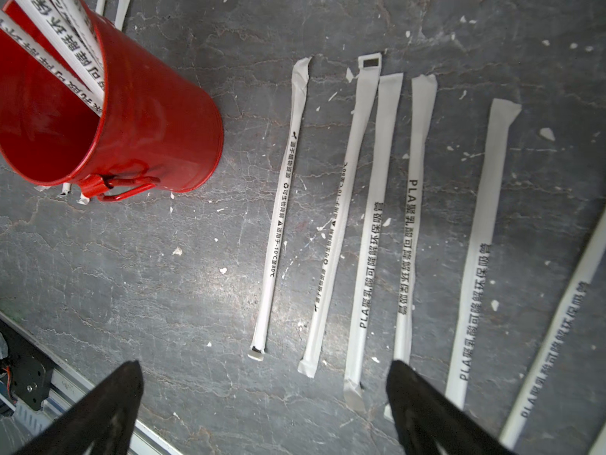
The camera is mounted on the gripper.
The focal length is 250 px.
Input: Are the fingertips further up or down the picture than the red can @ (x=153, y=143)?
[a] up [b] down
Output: b
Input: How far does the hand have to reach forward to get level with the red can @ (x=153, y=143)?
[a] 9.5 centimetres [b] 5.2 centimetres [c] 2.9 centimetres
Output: a
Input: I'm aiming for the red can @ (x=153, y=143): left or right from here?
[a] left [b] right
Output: a
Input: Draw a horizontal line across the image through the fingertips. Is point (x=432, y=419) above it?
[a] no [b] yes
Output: a
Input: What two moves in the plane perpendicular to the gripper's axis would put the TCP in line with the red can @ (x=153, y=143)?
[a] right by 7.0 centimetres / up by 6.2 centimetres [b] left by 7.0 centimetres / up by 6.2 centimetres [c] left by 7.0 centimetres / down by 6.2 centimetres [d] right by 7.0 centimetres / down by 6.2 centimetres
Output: b
